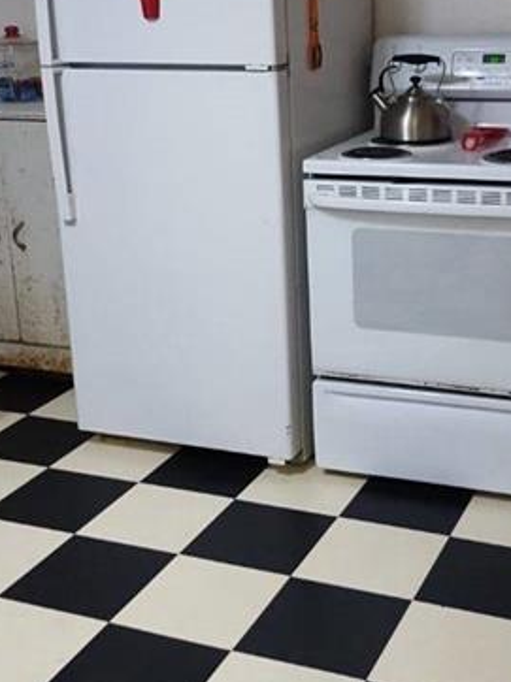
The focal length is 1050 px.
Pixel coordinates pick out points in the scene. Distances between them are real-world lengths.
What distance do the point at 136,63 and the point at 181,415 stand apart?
978mm

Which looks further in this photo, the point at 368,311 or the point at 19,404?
the point at 19,404

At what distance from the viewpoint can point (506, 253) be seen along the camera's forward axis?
2.48 meters

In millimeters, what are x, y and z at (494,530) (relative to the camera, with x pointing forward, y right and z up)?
(2583, 594, -468)

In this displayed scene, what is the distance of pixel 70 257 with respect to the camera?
300cm

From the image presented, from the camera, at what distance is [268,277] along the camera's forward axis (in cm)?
273

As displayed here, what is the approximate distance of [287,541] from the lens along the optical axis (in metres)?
2.59

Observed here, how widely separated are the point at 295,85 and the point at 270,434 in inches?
36.9

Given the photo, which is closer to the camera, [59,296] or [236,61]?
[236,61]

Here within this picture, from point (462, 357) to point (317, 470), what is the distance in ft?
1.87

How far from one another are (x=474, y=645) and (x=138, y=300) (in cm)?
132

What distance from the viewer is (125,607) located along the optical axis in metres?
2.39

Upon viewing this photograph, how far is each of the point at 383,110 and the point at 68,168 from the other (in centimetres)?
88

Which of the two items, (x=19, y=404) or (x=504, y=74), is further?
(x=19, y=404)

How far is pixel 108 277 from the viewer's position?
296 centimetres

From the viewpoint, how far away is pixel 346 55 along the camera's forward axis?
295 centimetres

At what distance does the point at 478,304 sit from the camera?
255cm

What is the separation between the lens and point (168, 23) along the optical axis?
2626 millimetres

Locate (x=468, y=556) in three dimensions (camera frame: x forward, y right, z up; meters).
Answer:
(2.48, 0.51, -0.51)

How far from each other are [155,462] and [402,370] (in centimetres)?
80

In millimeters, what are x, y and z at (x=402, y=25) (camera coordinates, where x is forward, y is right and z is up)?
(3108, 447, 962)

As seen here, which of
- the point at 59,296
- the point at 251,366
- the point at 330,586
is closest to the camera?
the point at 330,586

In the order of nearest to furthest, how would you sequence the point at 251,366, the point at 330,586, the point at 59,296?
the point at 330,586, the point at 251,366, the point at 59,296
